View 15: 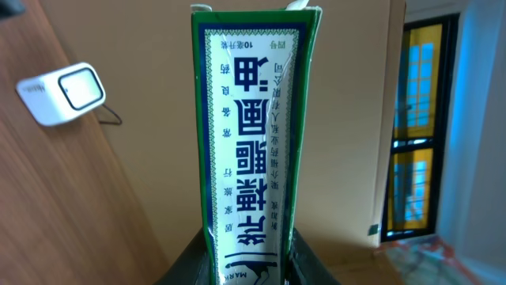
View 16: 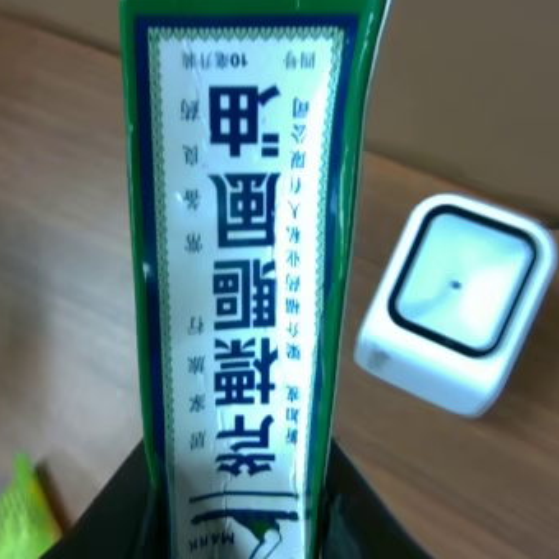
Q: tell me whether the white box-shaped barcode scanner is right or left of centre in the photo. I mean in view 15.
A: left
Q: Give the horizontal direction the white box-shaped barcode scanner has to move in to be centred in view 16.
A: left
